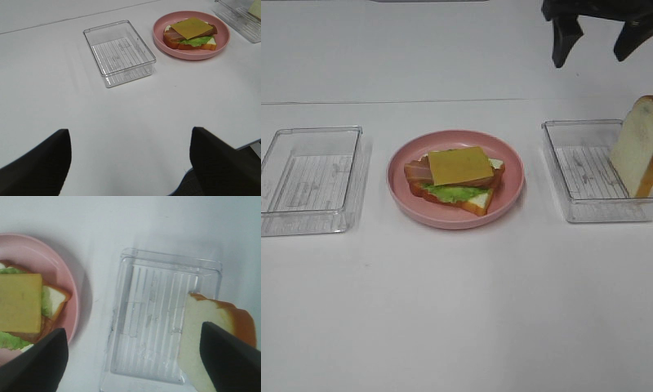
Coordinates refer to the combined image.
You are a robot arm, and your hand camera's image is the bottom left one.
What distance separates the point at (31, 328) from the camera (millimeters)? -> Approx. 285 mm.
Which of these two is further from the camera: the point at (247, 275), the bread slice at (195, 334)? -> The point at (247, 275).
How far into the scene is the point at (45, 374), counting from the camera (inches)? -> Approx. 3.6 in.
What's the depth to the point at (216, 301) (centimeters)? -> Approx. 22.5 cm.
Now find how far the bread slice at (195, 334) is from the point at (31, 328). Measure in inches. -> Approx. 8.7 in.
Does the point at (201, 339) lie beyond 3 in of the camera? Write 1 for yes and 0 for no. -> 1
